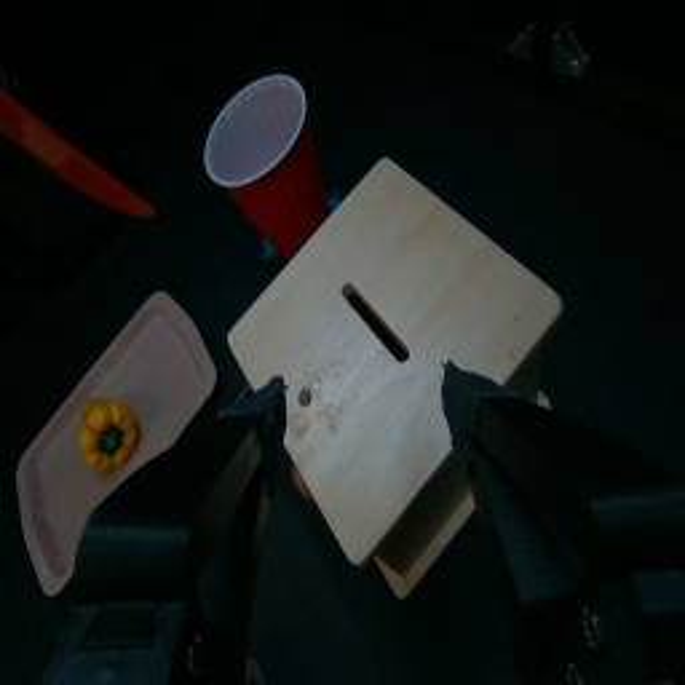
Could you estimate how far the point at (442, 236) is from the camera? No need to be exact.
25cm
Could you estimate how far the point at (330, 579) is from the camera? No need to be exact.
31cm
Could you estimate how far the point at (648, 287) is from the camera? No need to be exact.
31cm
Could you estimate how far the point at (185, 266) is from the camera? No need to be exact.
51cm
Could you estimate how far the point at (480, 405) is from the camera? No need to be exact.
12cm
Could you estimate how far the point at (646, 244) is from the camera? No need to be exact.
33cm
